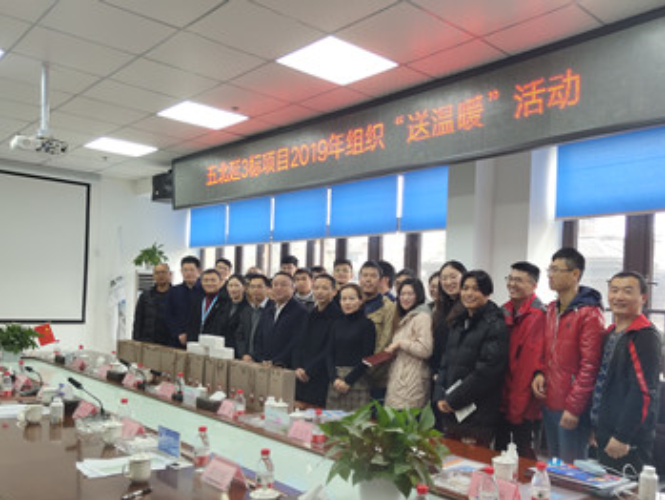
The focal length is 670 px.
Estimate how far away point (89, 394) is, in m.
3.761
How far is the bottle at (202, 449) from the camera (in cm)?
274.3
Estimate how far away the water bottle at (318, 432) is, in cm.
334.8
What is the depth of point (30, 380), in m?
4.874
